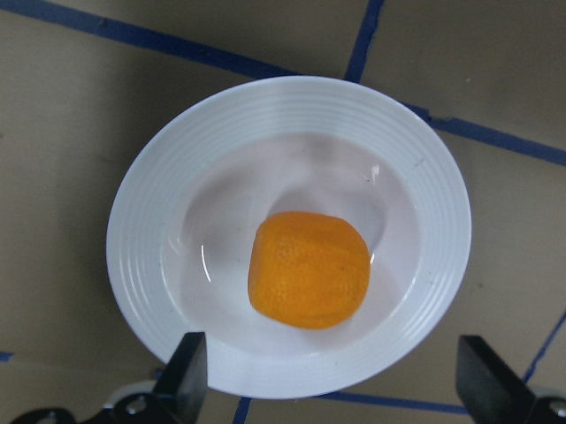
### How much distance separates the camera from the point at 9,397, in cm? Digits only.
30.9

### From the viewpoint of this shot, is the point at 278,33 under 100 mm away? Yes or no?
No.

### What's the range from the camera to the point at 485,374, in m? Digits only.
0.125

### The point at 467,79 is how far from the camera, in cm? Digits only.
27.4

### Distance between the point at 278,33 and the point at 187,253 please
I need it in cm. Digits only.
14.6

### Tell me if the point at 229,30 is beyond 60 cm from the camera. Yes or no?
No.

